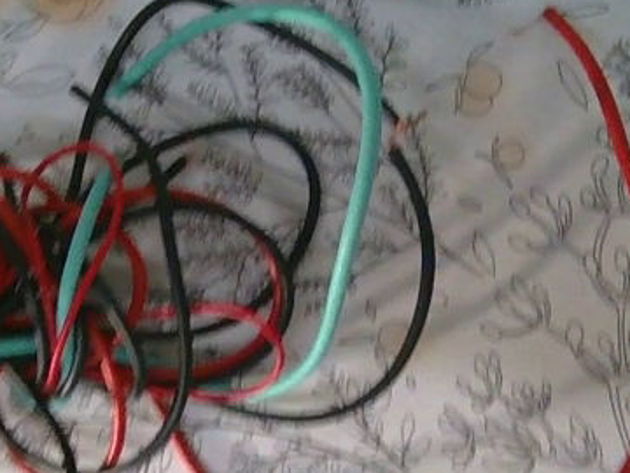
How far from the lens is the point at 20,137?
195 mm

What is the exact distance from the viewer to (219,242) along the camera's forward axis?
0.186 metres

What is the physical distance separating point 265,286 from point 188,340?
0.028m

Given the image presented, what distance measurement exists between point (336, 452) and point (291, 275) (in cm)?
4.8

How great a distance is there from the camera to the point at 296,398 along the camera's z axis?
0.179 meters

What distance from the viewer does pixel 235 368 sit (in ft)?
0.579

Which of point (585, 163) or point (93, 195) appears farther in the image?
point (585, 163)

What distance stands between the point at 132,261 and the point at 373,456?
3.19 inches

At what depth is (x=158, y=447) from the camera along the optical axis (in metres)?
0.169

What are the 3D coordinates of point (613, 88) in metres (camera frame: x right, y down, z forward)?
(0.074, -0.036, 0.179)

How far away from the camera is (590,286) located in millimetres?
174

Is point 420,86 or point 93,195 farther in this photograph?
point 420,86

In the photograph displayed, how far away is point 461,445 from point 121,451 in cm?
8.8

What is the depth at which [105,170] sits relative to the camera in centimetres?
16.1

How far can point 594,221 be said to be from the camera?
0.176m

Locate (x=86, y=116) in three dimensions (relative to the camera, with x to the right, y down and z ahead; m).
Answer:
(-0.065, -0.034, 0.192)

